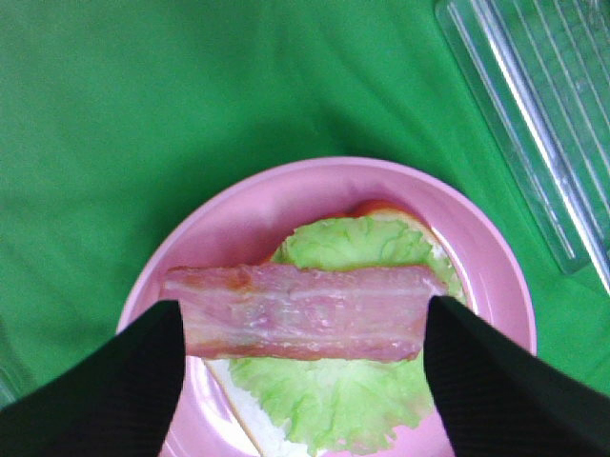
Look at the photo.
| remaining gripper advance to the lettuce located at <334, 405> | 8.3 cm |
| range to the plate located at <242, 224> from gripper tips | 11.7 cm |
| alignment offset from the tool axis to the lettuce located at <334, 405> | 1.7 cm right, 10.3 cm down |
